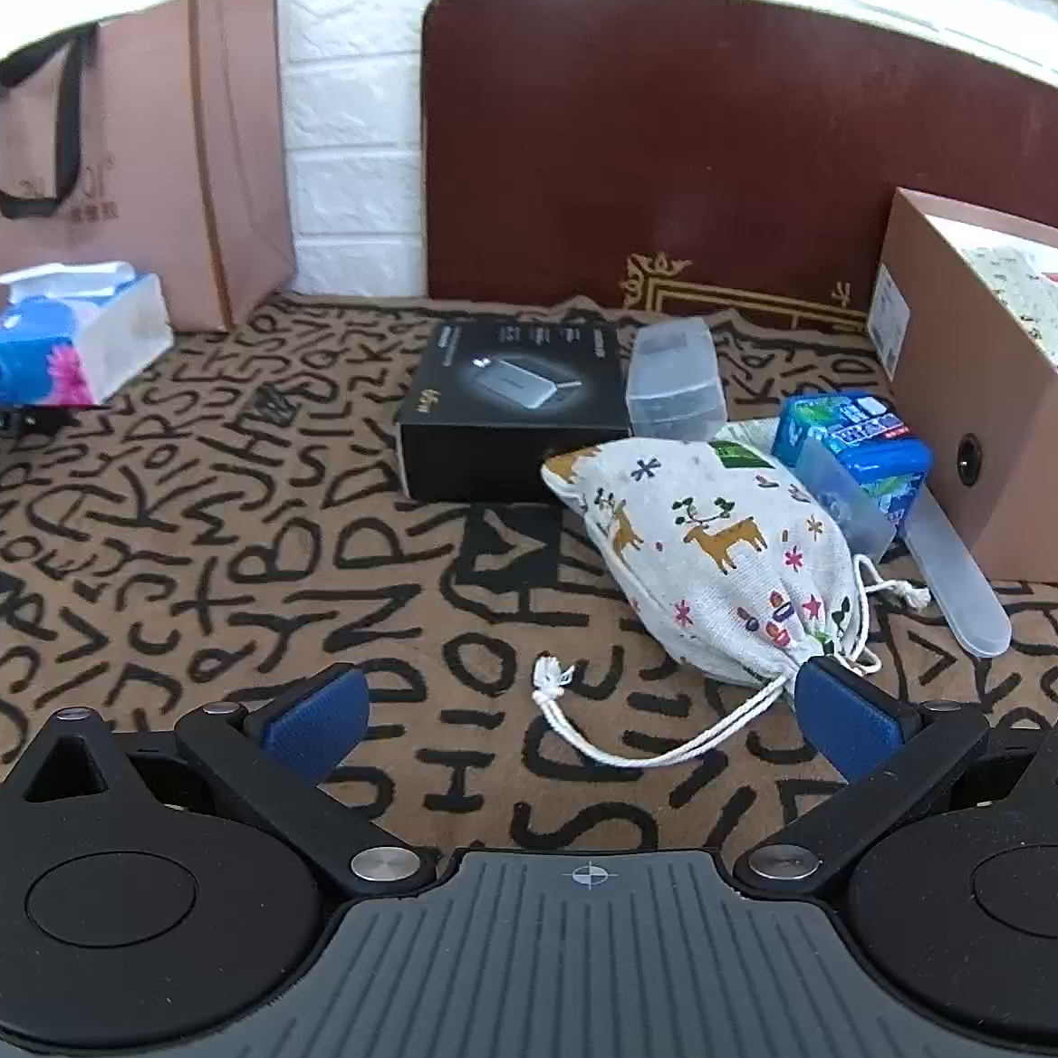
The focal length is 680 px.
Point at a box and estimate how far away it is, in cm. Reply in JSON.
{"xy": [504, 394], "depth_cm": 29.7}
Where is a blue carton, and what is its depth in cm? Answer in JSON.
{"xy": [856, 427], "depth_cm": 27.9}
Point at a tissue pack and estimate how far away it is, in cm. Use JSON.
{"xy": [76, 332], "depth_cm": 32.2}
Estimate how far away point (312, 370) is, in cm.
39.4
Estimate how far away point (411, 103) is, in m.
0.432
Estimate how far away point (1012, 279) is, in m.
0.329
